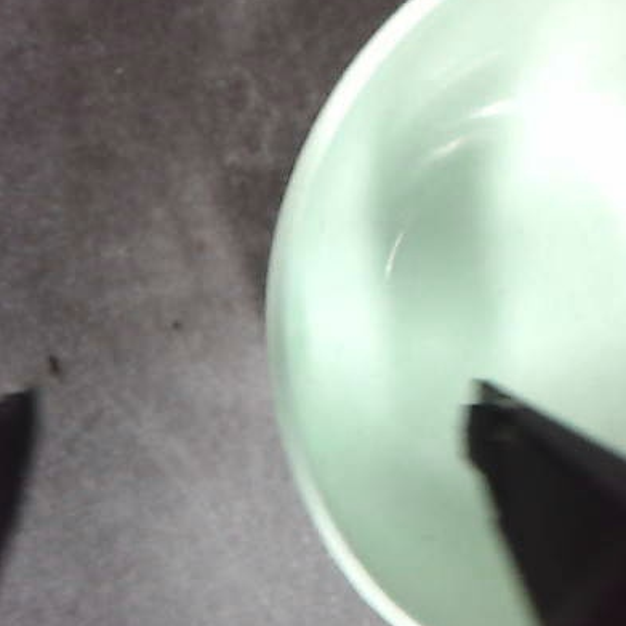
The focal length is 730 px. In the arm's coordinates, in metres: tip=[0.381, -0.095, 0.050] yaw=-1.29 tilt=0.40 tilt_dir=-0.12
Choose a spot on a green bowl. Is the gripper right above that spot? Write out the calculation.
Green bowl: at (517, 210)
Where the gripper would land: (253, 407)
Gap right in the picture ~ 0.075 m
Gap up in the picture ~ 0.039 m
Picture right, in the arm's axes = (cos(yaw), sin(yaw)) = (cos(-1.29), sin(-1.29)) = (0.277, -0.961)
Picture up, in the arm's axes = (-sin(yaw), cos(yaw)) = (0.961, 0.277)
Move = gap right * picture right + gap up * picture up = 0.075 * (0.277, -0.961) + 0.039 * (0.961, 0.277) = (0.058, -0.061) m
New position = tip + move = (0.381, -0.095) + (0.058, -0.061) = (0.439, -0.156) m
Distance to move = sqrt(0.058**2 + (-0.061)**2) = 0.084 m
Lined up (within 0.02 m)? 0.084 >= 0.02, so no
